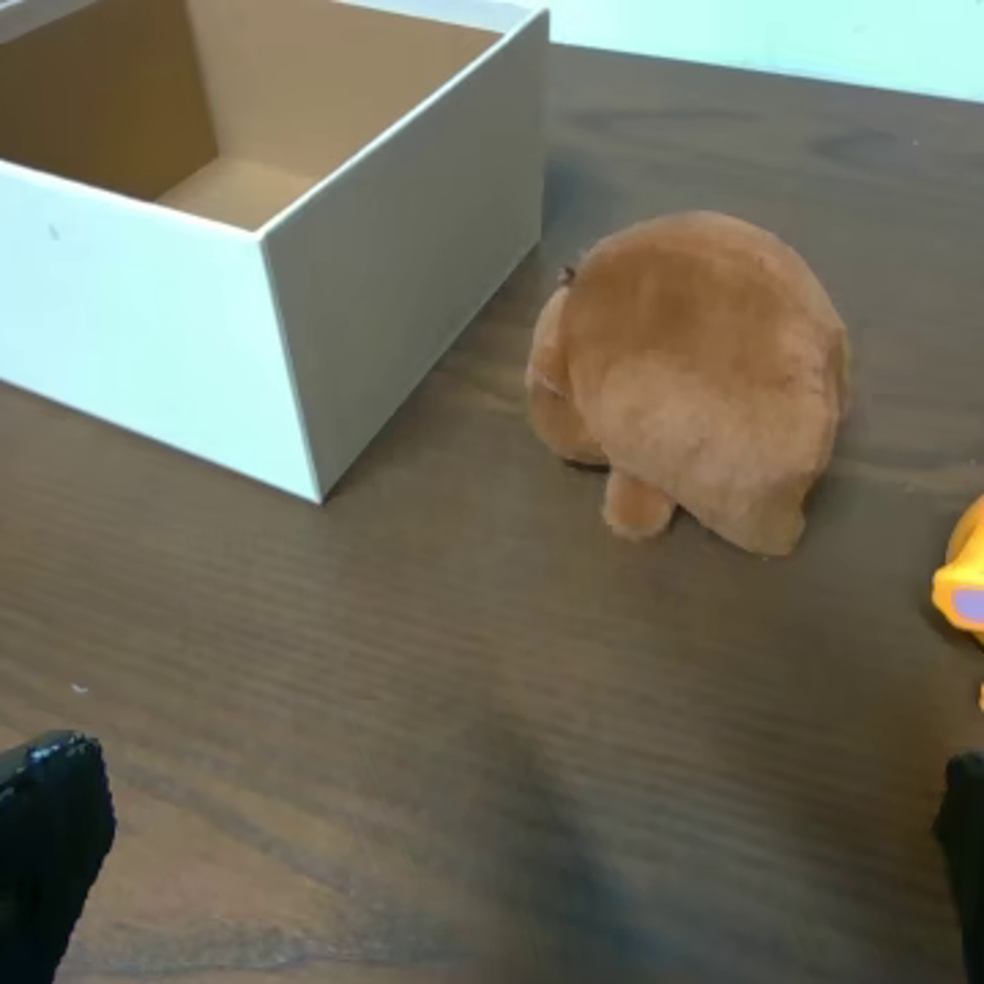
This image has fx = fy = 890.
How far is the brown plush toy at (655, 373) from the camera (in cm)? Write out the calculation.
Real size: about 9.3 cm
Opposite edges: (532, 359), (844, 396)
Apparent size = sqrt((844 - 532)^2 + (396 - 359)^2) = 314 px
Distance from the camera = focal length * real size / apparent size = 890 * 9.3 / 314 = 26.4 cm
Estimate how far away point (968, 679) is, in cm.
25.5
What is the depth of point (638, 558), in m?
0.28
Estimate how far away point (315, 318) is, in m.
0.26
